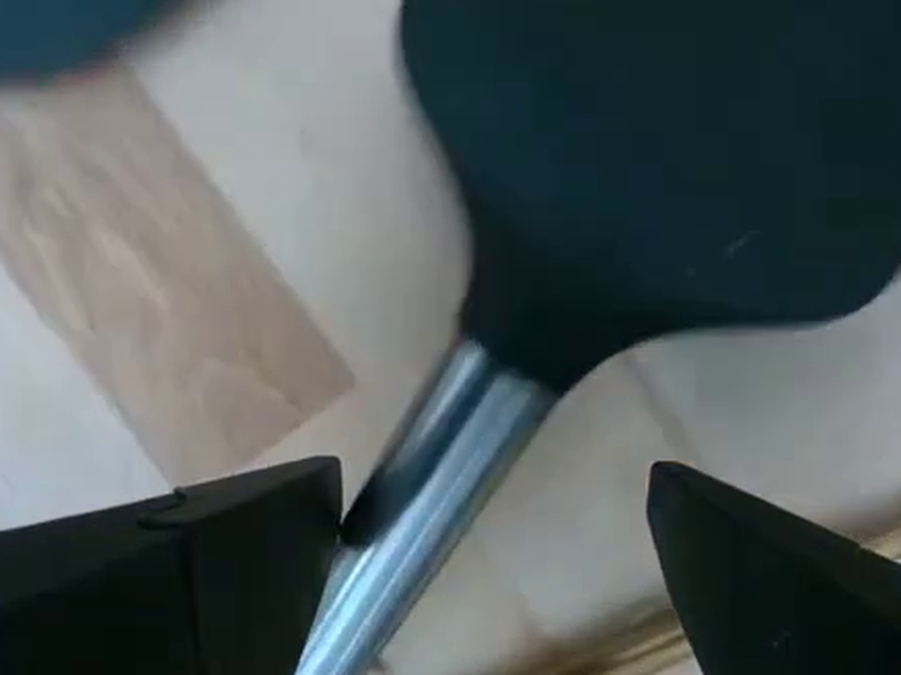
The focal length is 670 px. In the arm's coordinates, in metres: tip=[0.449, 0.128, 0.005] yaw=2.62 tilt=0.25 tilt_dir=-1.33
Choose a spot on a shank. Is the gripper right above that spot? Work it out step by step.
Shank: pixel (422, 494)
Where the gripper would land: (499, 487)
Offset right in the picture ≈ -0.012 m
Offset up in the picture ≈ 0.000 m
Picture right, in the arm's axes = (cos(yaw), sin(yaw)) = (cos(2.62), sin(2.62)) = (-0.867, 0.498)
Picture up, in the arm's axes = (-sin(yaw), cos(yaw)) = (-0.498, -0.867)
Move = offset right · picture right + offset up · picture up = -0.012 · (-0.867, 0.498) + 0.000 · (-0.498, -0.867) = (0.010, -0.006) m
New position = tip + move = (0.449, 0.128) + (0.010, -0.006) = (0.459, 0.122) m
Distance to move = √(0.010² + (-0.006)²) = 0.012 m
Lined up (within 0.02 m)? 0.012 < 0.02, so yes
